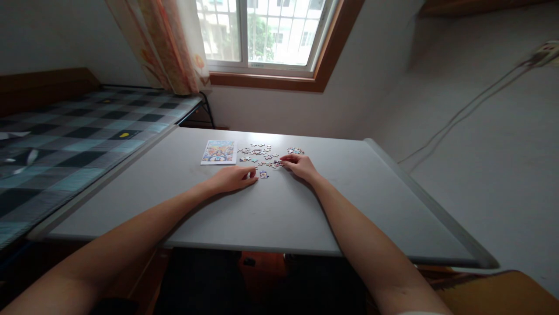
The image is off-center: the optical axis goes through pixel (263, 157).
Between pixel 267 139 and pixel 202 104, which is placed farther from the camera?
pixel 202 104

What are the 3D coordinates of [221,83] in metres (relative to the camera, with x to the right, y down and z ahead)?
(-0.328, -0.762, 1.077)

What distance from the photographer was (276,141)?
0.529 meters

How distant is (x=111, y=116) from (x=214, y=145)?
817mm

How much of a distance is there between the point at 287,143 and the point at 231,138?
21.7cm

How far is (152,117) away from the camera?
0.811 m

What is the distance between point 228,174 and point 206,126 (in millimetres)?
1179

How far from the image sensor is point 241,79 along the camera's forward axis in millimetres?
1058

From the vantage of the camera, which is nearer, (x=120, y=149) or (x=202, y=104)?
(x=120, y=149)

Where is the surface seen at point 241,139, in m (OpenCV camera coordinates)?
(-0.082, -0.091, 0.527)

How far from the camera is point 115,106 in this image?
2.899ft

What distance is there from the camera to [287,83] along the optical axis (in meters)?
1.060

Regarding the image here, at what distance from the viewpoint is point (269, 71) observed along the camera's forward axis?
105.9 centimetres

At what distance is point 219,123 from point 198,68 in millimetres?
562

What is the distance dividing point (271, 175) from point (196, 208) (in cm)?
20.8

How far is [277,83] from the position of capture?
1070mm

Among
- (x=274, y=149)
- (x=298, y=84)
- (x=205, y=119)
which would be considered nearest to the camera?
(x=274, y=149)

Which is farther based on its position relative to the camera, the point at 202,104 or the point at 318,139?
the point at 202,104

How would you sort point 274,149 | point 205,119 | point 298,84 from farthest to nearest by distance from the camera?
point 205,119 > point 298,84 > point 274,149

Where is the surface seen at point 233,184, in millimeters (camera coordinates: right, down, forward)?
(-70, 84, 322)

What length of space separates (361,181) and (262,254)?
0.736 metres

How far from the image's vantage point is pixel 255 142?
517 mm

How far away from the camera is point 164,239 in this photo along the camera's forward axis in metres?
0.255
